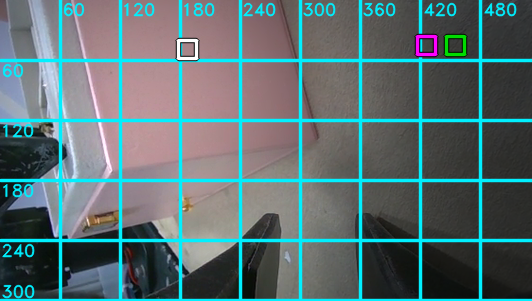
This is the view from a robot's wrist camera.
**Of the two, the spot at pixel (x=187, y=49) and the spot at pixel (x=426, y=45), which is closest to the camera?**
The spot at pixel (x=426, y=45).

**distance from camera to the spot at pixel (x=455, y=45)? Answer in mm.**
107 millimeters.

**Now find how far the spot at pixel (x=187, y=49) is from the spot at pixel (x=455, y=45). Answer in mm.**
89 millimeters.

